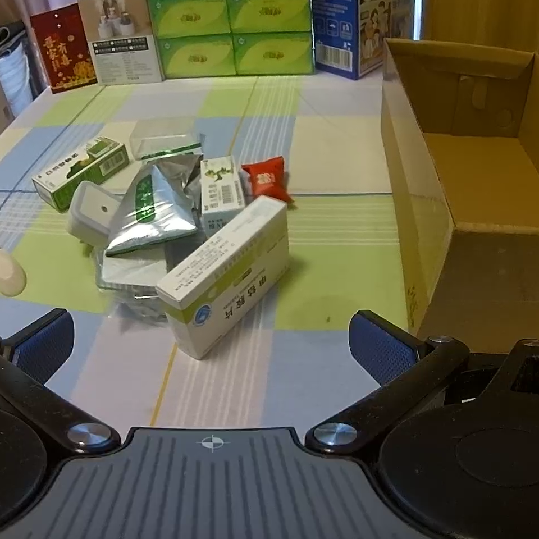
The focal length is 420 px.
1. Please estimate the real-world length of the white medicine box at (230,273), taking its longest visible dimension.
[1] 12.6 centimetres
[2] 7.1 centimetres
[1]
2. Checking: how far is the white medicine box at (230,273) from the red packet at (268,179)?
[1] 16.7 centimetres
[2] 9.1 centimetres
[1]
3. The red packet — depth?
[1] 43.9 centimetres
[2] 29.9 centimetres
[1]
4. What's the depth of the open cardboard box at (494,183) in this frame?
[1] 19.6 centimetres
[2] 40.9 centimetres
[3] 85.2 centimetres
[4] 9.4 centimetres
[2]
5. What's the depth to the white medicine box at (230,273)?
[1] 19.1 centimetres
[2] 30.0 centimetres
[2]
